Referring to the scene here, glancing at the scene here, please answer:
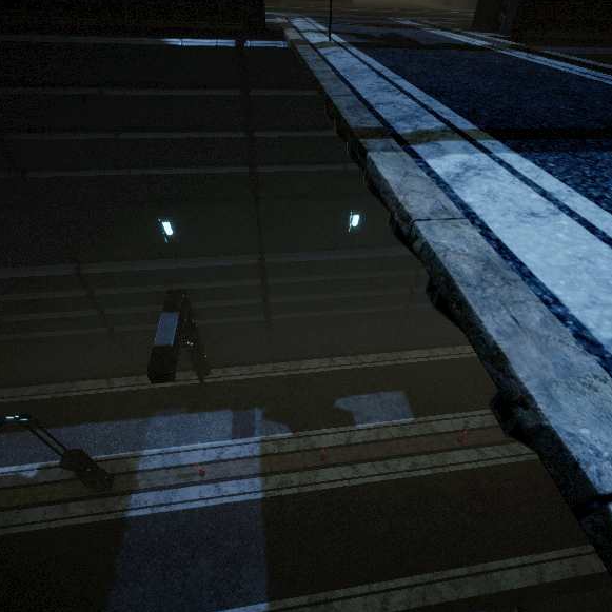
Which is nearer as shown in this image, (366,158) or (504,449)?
(366,158)

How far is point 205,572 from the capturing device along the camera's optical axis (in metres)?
10.2

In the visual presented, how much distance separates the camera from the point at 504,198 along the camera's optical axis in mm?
1875

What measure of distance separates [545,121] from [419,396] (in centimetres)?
1328

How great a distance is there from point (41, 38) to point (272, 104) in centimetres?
490

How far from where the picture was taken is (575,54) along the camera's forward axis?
853 centimetres

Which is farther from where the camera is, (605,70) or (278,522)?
(278,522)

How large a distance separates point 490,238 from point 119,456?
14.9m

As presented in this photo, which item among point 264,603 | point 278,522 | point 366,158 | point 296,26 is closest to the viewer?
point 366,158

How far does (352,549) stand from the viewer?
1063 cm

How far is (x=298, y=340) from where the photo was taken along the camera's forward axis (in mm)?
15261

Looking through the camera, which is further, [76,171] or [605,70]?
[76,171]

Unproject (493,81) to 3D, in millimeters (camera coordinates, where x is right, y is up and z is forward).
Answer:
(2396, 2858, 4267)

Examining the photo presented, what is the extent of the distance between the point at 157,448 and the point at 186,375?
333cm

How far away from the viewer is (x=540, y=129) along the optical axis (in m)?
2.84

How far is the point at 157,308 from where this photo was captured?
42.0 feet

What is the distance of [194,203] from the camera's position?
1034cm

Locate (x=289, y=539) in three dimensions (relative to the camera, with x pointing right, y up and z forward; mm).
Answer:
(-531, -7572, 10818)

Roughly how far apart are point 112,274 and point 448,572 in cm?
1435

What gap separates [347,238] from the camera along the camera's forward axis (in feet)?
38.7

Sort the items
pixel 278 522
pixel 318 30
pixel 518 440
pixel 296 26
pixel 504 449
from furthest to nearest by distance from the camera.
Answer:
1. pixel 504 449
2. pixel 278 522
3. pixel 296 26
4. pixel 318 30
5. pixel 518 440

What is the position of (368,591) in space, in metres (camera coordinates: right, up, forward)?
(1.86, -8.51, 9.87)

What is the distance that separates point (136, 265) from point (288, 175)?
5.94 metres
